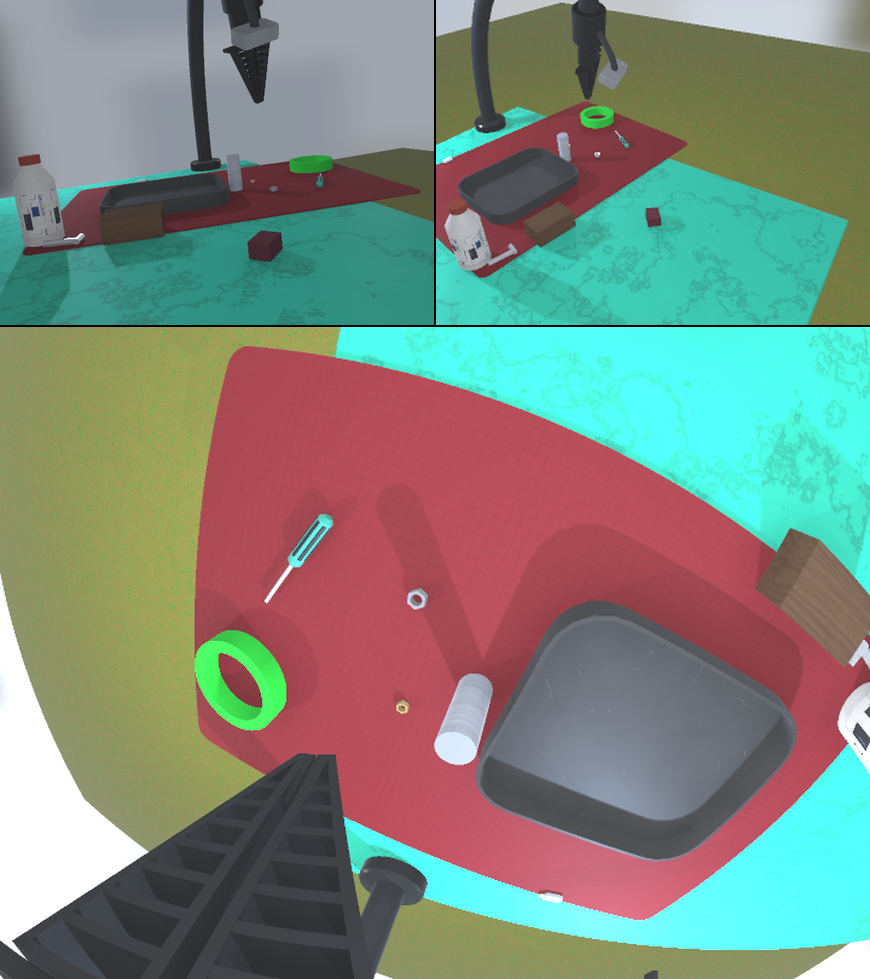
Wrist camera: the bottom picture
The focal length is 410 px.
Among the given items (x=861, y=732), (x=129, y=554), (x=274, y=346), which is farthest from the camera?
(x=129, y=554)

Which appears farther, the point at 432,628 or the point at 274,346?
the point at 274,346

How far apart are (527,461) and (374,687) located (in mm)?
214

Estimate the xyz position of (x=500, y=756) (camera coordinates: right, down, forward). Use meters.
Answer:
(0.056, 0.088, 0.335)

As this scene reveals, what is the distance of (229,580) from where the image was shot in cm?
33.1

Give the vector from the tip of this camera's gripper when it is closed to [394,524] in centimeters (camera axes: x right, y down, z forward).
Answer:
(1.4, -13.1, 13.2)

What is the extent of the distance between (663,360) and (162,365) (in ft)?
6.145

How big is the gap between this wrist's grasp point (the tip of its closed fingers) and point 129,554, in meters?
2.146

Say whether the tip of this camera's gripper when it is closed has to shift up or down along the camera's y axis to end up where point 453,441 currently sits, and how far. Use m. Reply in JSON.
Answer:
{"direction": "up", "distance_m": 0.176}

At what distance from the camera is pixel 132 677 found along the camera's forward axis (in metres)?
2.034

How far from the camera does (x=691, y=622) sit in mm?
245

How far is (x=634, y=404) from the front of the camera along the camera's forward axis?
196mm

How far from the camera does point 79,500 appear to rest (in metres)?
1.542

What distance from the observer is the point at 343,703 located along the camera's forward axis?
1.175 feet

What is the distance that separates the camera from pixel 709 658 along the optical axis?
23.8cm

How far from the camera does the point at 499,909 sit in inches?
18.42

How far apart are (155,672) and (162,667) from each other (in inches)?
4.45

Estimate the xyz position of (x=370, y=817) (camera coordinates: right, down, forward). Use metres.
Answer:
(-0.073, 0.186, 0.428)

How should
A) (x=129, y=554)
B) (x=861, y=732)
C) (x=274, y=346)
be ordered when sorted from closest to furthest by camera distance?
1. (x=861, y=732)
2. (x=274, y=346)
3. (x=129, y=554)

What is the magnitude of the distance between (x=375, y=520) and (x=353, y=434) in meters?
0.065

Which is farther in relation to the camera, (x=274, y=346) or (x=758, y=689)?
(x=274, y=346)

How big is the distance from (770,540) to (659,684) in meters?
0.136

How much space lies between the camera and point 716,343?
6.24 inches

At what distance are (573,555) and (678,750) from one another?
186 mm

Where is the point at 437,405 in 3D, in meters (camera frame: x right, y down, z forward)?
(0.002, -0.159, 0.226)

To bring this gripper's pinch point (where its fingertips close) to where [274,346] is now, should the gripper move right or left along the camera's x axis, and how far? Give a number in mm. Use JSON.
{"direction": "left", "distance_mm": 496}

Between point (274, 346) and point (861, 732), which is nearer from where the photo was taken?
point (861, 732)
